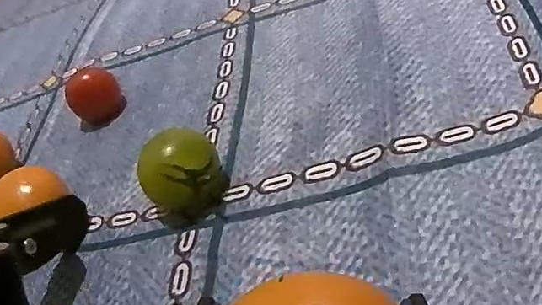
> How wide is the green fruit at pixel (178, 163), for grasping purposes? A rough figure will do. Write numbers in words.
twenty-nine millimetres
